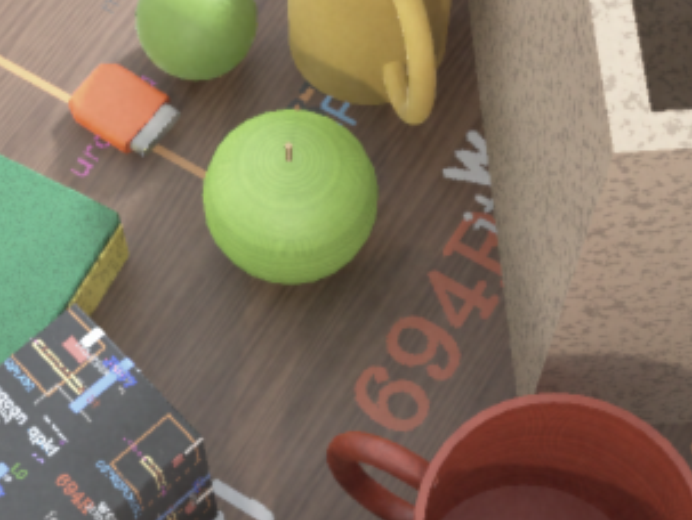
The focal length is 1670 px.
In camera coordinates, the plug seen at (124, 110) has a depth of 26.3 inches.
Of the spot at (211, 106) and the spot at (55, 434), the camera is closer to the spot at (55, 434).
The depth of the ball seen at (195, 19) is 25.4 inches.
